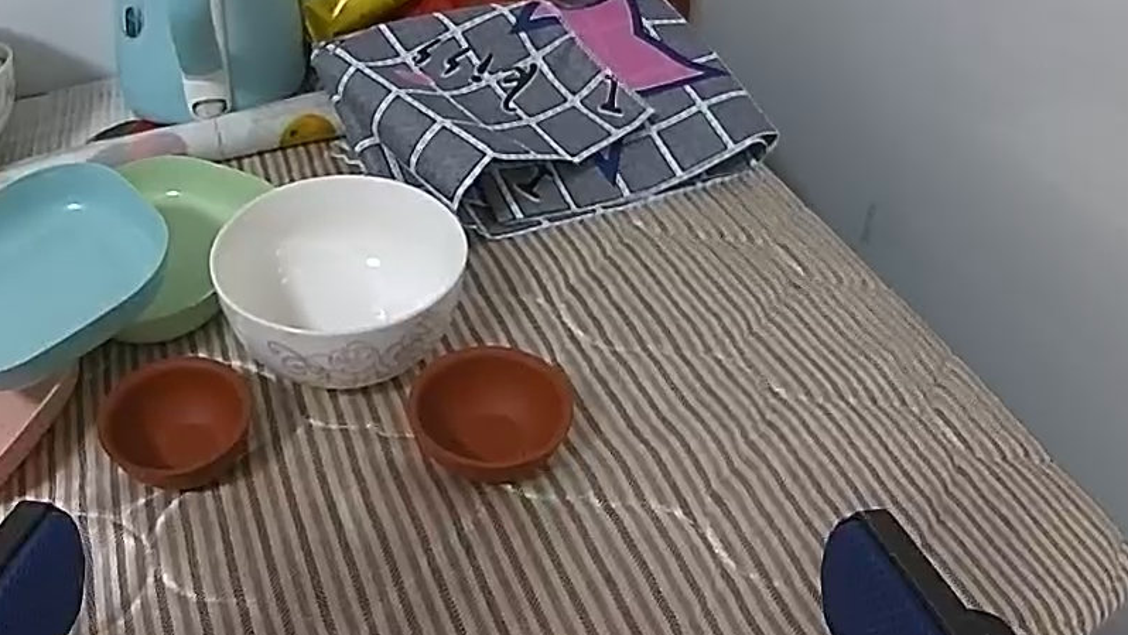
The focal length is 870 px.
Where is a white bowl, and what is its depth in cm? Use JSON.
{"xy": [338, 277], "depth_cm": 45.0}
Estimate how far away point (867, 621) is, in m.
0.093
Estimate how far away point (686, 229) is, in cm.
52.0
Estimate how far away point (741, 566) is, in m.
0.334
